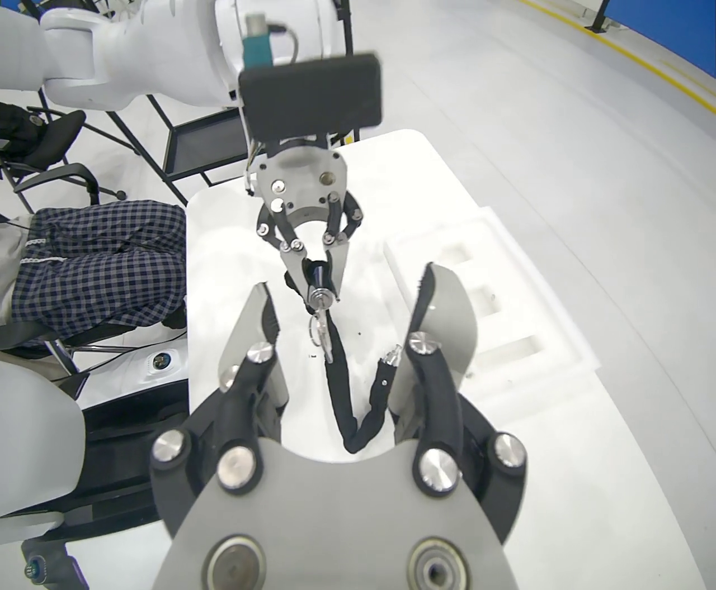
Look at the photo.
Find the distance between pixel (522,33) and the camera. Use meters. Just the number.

2.161

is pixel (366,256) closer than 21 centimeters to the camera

No

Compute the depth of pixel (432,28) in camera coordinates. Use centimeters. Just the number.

237.0

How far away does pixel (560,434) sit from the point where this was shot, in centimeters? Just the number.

33.6

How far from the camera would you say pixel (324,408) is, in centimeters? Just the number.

39.1

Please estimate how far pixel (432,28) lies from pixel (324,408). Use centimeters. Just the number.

329.7

